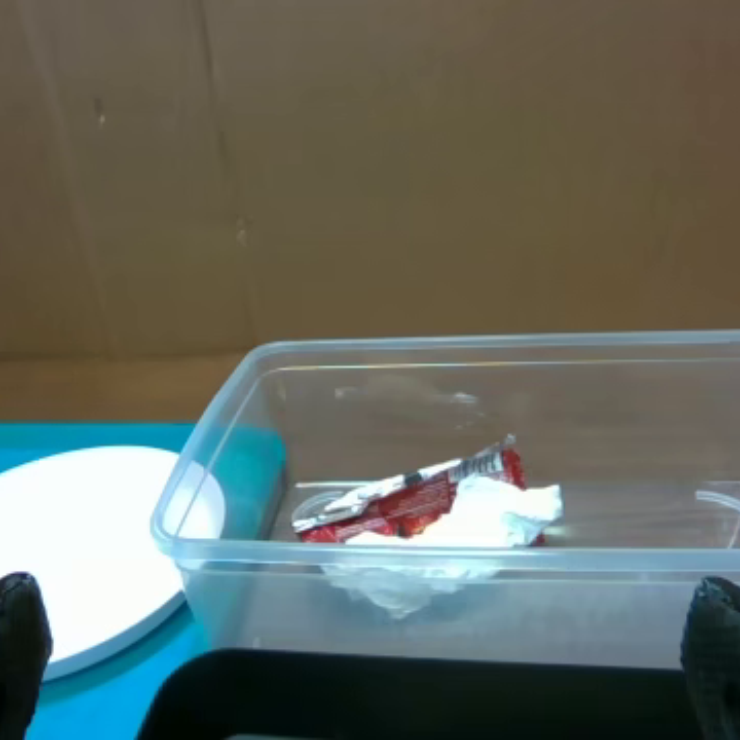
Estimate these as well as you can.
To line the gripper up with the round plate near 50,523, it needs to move 8 in to the left.
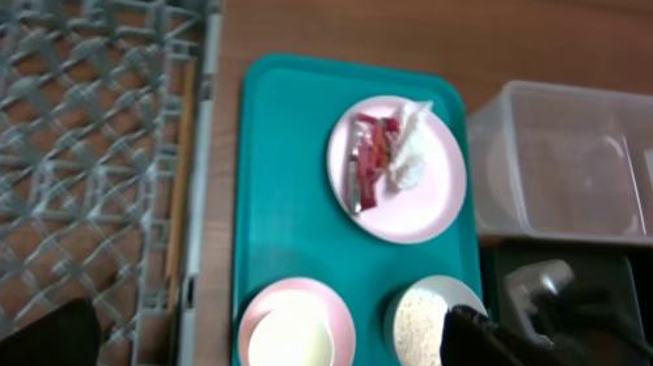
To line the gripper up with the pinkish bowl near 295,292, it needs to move 1 in to the right.
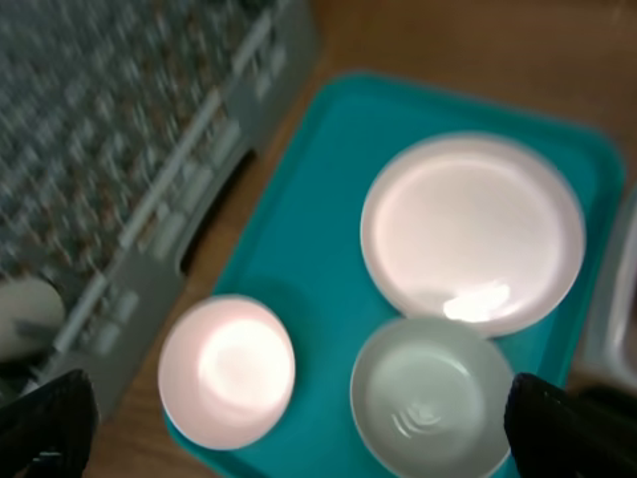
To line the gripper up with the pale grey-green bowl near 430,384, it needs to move 4 in to the right.
